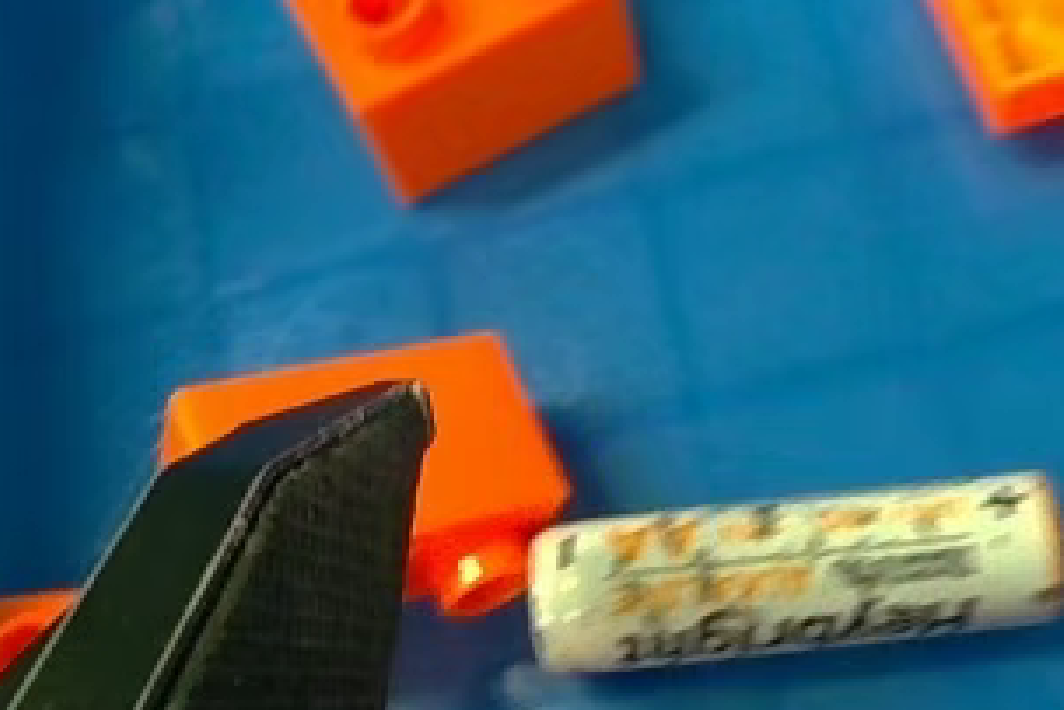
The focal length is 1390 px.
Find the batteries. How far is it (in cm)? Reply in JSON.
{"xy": [803, 571], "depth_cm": 13.0}
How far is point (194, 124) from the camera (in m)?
0.168
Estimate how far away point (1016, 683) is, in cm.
13.6
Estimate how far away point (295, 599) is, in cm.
7.7
